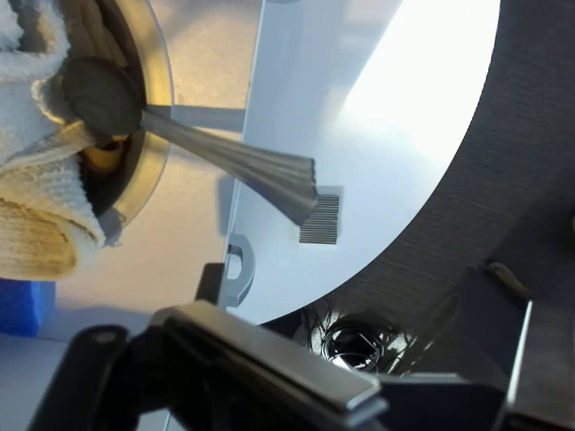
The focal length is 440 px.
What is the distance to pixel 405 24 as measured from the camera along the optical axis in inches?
23.25

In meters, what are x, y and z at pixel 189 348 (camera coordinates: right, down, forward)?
(-0.023, 0.031, 0.099)

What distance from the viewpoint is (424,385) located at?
0.092 metres

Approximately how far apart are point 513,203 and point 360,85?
1.104 metres

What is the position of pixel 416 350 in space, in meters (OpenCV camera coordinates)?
(0.501, 0.529, 1.746)

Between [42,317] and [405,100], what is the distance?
0.547 metres

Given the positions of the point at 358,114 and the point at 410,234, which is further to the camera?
the point at 410,234

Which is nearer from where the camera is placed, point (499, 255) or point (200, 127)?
point (200, 127)

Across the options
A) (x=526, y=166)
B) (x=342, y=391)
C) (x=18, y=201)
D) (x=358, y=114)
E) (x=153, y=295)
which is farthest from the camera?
(x=526, y=166)

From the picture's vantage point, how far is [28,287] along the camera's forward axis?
0.196 m

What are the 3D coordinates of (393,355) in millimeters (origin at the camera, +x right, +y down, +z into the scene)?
(415, 550, 1750)

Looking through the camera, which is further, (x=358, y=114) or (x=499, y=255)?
(x=499, y=255)

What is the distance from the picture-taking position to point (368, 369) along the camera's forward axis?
175.7 cm

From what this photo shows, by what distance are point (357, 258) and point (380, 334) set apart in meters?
1.095

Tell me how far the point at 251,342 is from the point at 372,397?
0.029m

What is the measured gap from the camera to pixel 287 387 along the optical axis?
7.9 cm

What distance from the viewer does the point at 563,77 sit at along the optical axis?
1351 mm

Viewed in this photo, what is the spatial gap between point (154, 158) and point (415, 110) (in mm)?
519

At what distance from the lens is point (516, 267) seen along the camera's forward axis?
159.7 cm

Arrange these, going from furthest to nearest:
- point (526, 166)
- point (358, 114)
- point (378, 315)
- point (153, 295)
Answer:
point (378, 315), point (526, 166), point (358, 114), point (153, 295)

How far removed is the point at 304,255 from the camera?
2.350ft

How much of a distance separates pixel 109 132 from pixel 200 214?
58 millimetres

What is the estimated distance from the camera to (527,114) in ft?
4.560
